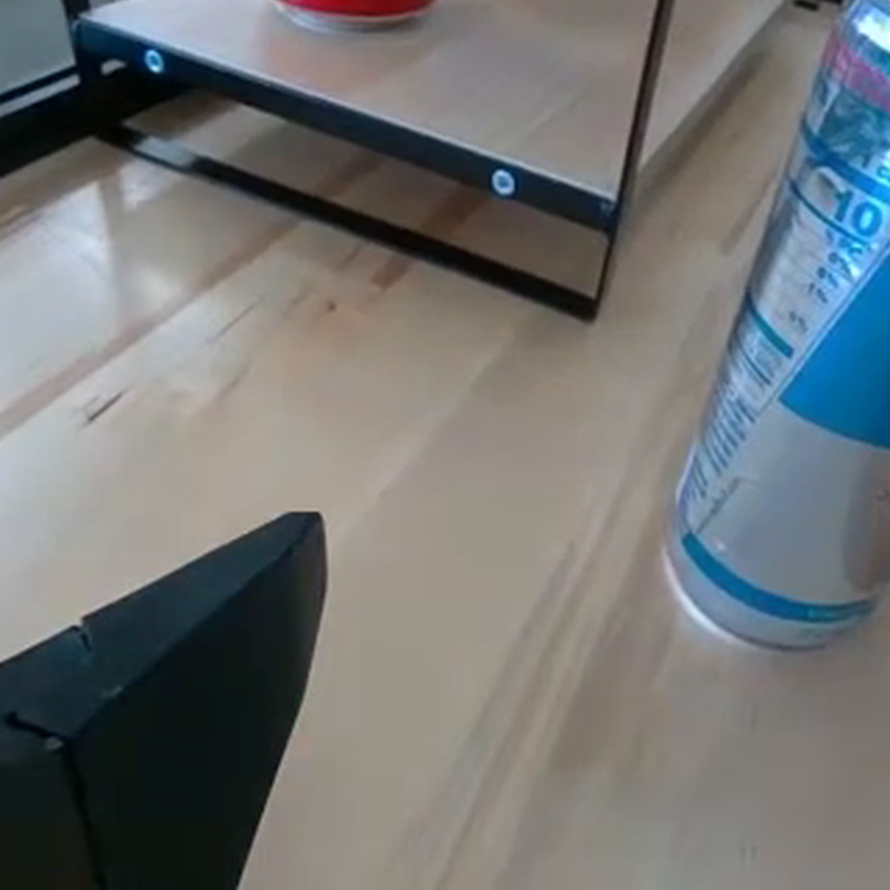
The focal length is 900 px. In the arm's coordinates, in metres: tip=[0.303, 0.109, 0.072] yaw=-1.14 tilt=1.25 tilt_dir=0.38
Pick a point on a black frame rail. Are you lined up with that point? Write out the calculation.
Black frame rail: at (429, 151)
Going straight down, the gripper lands at: (535, 864)
Gap right in the picture ≈ -0.041 m
Gap up in the picture ≈ 0.187 m
Picture right, in the arm's axes = (cos(yaw), sin(yaw)) = (cos(-1.14), sin(-1.14)) = (0.418, -0.909)
Picture up, in the arm's axes = (-sin(yaw), cos(yaw)) = (0.909, 0.418)
Move = gap right * picture right + gap up * picture up = -0.041 * (0.418, -0.909) + 0.187 * (0.909, 0.418) = (0.153, 0.115) m
New position = tip + move = (0.303, 0.109) + (0.153, 0.115) = (0.456, 0.224) m
Length of the move = sqrt(0.153^2 + 0.115^2) = 0.191 m
Lined up (within 0.02 m)? 0.191 >= 0.02, so no
